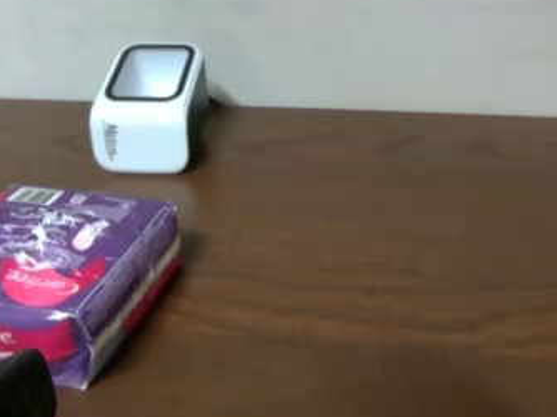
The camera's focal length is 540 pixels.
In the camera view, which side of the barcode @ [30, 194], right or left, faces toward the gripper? right
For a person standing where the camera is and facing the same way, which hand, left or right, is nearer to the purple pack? left
